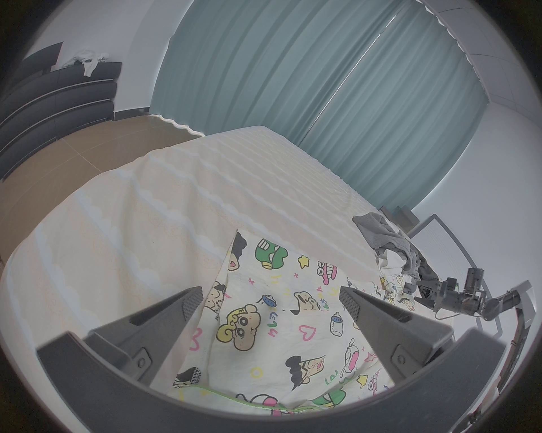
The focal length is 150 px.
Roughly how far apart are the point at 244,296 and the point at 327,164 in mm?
1421

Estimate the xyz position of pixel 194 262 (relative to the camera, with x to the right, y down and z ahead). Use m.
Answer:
(-0.081, 0.049, 0.141)

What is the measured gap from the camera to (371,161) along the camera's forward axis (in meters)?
1.198

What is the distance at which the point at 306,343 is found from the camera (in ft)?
0.423

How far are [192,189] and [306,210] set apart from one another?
265 mm

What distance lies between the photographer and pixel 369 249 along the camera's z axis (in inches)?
16.73

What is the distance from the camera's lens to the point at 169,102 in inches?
43.69

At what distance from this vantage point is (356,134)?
1082mm

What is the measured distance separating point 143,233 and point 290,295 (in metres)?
0.188

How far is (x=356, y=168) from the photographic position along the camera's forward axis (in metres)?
1.270

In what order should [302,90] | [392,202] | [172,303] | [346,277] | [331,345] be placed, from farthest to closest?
[392,202] > [302,90] > [346,277] > [331,345] > [172,303]

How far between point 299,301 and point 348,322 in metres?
0.093

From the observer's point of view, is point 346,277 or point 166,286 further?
point 346,277

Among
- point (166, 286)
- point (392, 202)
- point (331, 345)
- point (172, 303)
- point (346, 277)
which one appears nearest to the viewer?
point (172, 303)

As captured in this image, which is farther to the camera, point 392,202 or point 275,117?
point 392,202

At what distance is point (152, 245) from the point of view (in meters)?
0.127

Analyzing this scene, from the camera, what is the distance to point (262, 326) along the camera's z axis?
0.410 ft

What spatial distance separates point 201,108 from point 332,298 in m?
1.712

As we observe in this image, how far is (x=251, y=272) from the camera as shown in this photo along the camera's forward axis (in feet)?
0.542

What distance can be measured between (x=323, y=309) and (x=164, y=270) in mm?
203

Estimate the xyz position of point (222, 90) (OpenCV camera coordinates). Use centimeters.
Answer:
(-43.8, -114.2, 103.5)

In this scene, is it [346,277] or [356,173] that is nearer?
[346,277]

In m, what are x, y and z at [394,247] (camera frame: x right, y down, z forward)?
(0.415, 0.105, 0.391)
